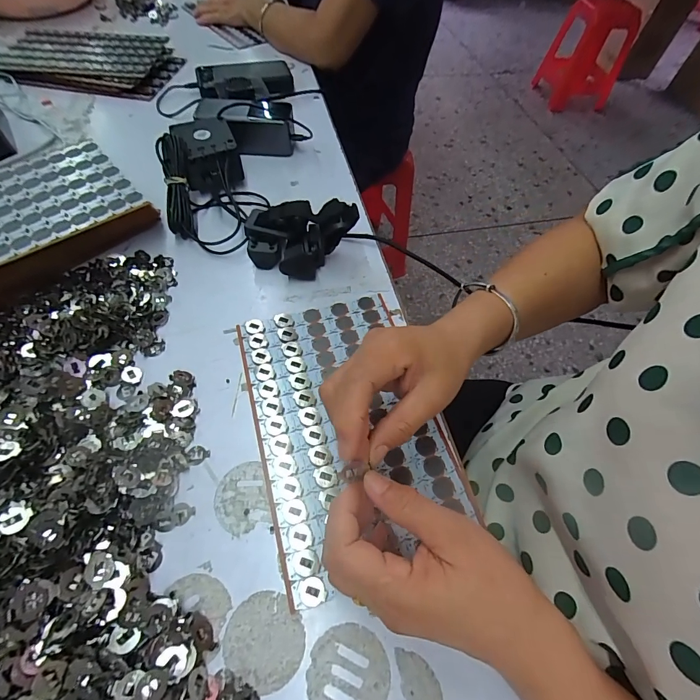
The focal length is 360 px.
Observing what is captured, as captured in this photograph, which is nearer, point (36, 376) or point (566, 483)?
point (566, 483)

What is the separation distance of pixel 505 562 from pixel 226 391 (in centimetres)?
25.7

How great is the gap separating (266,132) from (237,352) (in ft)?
1.109

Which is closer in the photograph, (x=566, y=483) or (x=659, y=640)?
(x=659, y=640)

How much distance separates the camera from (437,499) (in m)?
0.296

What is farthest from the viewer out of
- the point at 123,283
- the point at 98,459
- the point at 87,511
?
the point at 123,283

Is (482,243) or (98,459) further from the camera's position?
(482,243)

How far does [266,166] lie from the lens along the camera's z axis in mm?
527

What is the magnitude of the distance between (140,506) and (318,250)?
286 millimetres

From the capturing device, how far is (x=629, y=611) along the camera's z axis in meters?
0.190

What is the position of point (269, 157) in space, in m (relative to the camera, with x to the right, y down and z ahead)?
(-0.117, -0.281, 0.530)

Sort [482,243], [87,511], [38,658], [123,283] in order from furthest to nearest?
[482,243] → [123,283] → [87,511] → [38,658]

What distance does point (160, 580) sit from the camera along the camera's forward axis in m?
0.260

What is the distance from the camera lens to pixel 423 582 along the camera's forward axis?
190 mm

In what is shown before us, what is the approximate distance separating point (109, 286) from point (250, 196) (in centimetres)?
20.8

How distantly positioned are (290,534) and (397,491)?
107 millimetres

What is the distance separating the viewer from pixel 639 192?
0.938 ft

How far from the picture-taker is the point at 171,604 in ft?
0.802

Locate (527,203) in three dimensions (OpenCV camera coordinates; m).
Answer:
(0.821, -0.680, 1.678)

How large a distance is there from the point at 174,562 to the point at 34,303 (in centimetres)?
29.7

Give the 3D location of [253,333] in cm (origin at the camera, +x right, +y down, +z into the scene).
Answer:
(-9.8, -1.7, 36.5)

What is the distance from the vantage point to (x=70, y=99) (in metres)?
0.598

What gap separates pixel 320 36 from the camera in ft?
2.171
